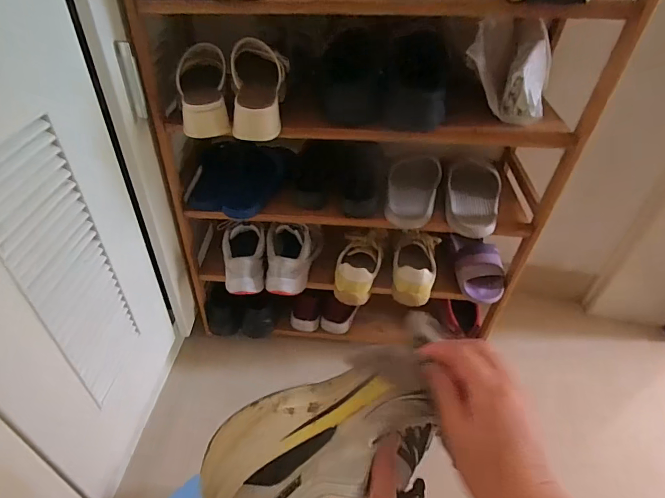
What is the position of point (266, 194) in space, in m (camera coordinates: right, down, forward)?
(-0.134, -0.108, 0.824)

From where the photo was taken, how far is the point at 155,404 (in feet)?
3.116

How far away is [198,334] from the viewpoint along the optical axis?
103.7cm

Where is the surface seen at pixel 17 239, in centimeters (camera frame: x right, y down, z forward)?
(-36.6, -1.1, 45.0)

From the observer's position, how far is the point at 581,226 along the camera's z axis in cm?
111.2

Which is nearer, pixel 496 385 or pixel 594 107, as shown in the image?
pixel 496 385

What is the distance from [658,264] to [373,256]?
730 mm

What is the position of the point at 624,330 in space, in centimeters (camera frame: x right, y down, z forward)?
(76.5, 21.7, 120.3)

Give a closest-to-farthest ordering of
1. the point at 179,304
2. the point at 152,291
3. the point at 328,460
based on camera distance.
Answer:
the point at 328,460
the point at 152,291
the point at 179,304

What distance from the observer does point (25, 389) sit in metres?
0.489

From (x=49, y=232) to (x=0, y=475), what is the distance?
0.984ft

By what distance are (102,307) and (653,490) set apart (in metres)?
1.171

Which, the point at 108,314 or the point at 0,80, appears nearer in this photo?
the point at 0,80

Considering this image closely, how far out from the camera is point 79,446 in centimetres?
62.0

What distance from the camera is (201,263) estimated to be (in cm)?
98.8

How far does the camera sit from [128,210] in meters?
0.687

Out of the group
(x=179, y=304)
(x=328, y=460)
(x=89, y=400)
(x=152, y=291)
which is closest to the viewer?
(x=328, y=460)

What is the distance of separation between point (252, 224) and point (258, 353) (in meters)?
0.348

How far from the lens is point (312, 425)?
1.059ft

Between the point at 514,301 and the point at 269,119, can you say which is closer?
the point at 269,119

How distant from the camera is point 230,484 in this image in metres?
0.297

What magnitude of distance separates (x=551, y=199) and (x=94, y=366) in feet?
2.673

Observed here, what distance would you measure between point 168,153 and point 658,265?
45.65 inches
